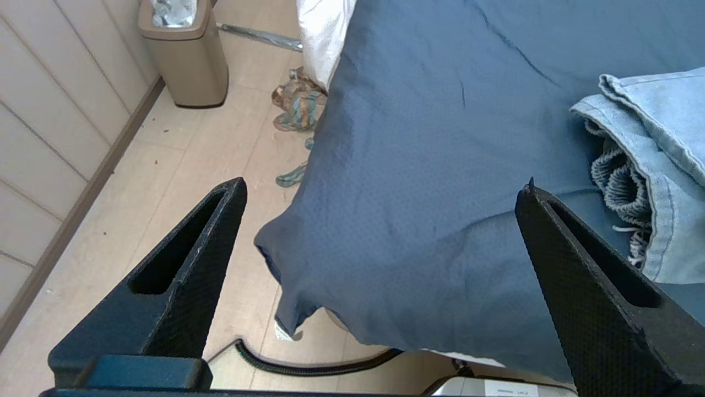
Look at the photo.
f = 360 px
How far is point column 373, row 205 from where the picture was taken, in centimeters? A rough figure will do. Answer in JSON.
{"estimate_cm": 39}
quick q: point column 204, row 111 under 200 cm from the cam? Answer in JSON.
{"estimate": true}
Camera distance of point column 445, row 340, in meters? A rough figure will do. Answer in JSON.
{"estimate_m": 0.42}
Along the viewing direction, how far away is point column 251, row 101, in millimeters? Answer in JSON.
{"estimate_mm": 1256}
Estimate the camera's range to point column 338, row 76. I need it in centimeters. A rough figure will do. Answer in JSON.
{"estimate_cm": 50}
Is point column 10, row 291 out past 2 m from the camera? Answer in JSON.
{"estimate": false}
